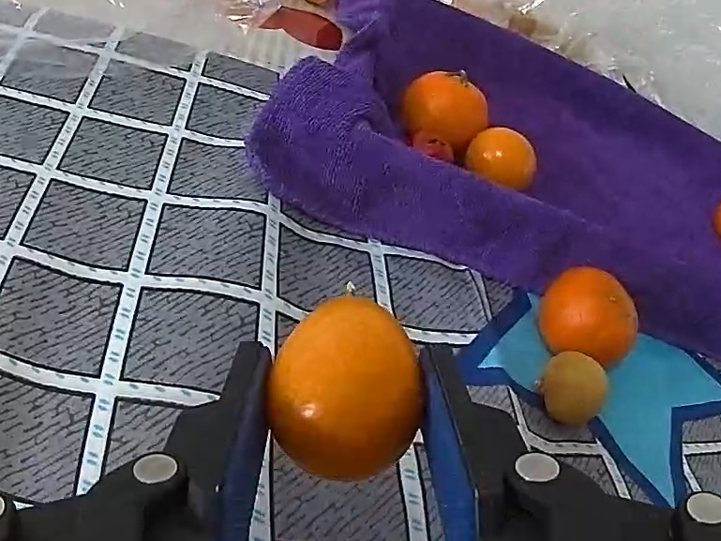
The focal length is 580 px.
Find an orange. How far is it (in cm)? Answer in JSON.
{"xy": [344, 397], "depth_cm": 9.6}
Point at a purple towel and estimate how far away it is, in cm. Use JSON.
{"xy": [625, 193], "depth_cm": 32.1}
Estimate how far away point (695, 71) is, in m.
0.45
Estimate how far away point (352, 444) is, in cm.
9.5
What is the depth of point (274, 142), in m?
0.21
